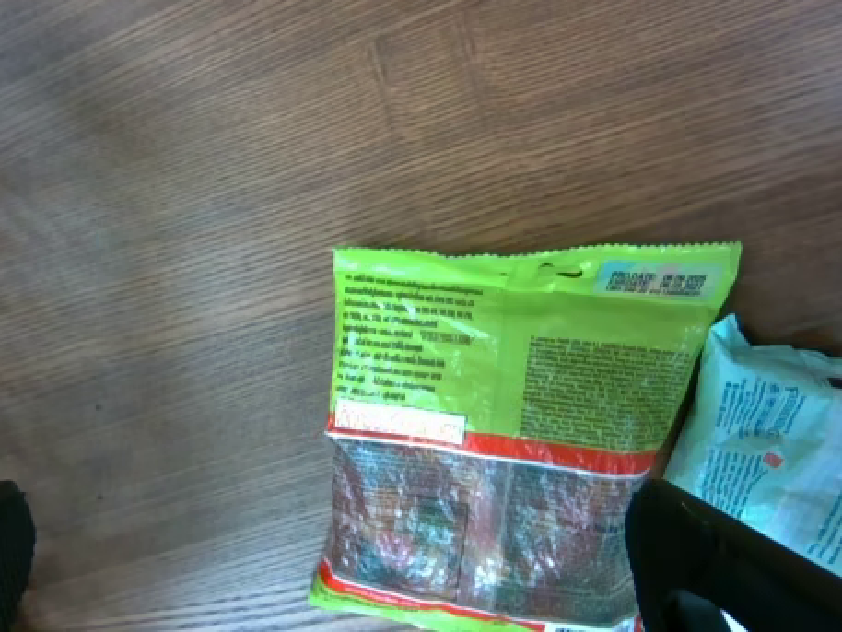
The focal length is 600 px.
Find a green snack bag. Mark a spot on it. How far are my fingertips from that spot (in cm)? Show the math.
Where the fingertips would meet: pixel (328, 514), depth ≈ 9.5 cm
Green snack bag: pixel (518, 356), depth ≈ 22.0 cm
Ahead = object depth − fingertip depth = 22.0 − 9.5 = 12.5 cm
Right of the fingertips ≈ 6.9 cm
Down from the fingertips ≈ -1.4 cm
Total distance = √(ahead² + right² + down²) = √(12.5² + 6.9² + (-1.4)²) = 14.3 cm
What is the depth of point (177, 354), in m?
0.269
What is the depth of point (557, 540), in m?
0.224
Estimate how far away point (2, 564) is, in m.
0.088
